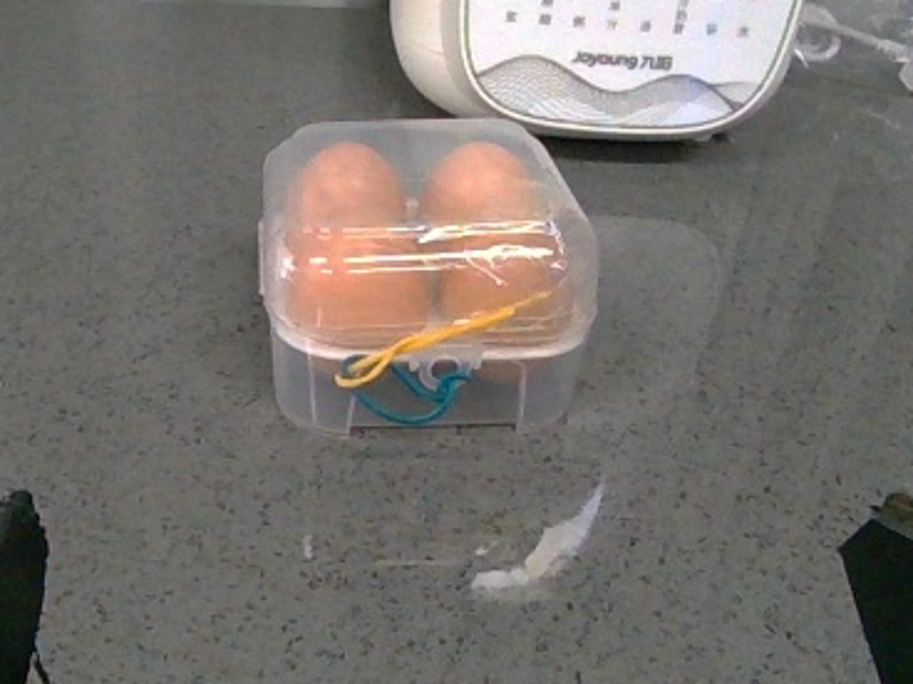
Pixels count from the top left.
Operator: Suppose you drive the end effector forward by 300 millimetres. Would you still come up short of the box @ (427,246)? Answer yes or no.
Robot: no
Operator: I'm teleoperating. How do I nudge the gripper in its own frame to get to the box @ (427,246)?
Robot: right: 11 millimetres, down: 52 millimetres, forward: 176 millimetres
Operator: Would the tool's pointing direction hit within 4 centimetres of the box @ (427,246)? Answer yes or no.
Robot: no
